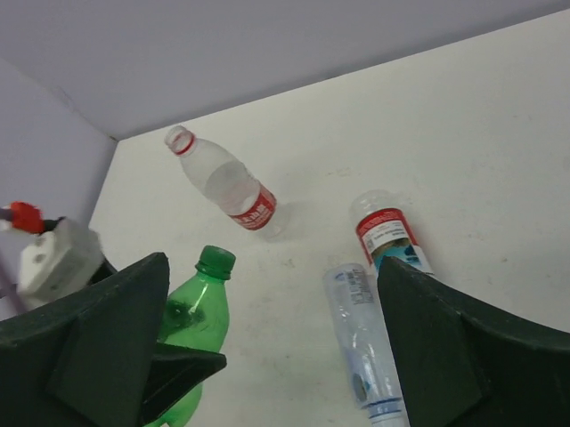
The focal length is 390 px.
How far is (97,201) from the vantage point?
2.907ft

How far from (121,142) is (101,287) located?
92.5cm

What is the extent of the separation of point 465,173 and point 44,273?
467 millimetres

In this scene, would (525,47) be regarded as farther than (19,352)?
Yes

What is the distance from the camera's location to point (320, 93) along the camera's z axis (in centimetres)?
68.6

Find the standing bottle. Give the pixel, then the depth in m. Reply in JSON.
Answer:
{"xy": [221, 182], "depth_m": 0.479}

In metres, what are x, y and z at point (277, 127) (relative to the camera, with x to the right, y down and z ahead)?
(-0.014, -0.155, 0.700)

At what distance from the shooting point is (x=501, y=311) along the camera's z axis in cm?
9.0

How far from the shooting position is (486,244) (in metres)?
0.444

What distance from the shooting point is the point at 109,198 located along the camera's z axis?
854mm

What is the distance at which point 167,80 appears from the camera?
0.750 meters

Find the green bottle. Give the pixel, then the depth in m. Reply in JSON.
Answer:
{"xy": [195, 320], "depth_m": 0.318}

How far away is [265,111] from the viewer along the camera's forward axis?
0.735 metres

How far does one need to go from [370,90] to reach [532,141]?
0.846 feet

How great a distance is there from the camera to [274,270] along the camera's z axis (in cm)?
56.4

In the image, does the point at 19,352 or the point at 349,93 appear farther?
the point at 349,93

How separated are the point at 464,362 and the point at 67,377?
82 millimetres

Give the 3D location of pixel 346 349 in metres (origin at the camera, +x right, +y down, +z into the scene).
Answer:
(0.068, 0.151, 0.430)
